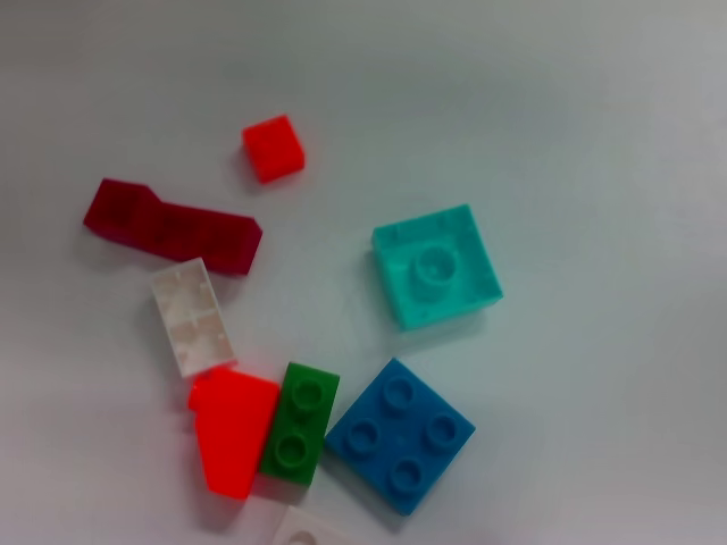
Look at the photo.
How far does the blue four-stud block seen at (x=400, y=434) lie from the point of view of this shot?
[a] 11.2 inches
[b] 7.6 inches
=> [b]
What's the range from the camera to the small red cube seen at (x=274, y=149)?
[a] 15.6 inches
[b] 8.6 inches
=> [b]
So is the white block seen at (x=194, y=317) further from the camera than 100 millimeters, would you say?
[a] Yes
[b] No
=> [a]
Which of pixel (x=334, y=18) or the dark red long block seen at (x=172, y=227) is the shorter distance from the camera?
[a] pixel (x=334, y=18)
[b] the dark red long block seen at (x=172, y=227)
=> [b]
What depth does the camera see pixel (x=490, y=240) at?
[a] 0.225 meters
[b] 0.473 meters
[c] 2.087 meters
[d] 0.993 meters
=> [a]
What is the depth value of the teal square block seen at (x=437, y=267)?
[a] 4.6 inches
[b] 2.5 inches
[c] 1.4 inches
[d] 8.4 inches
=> [d]
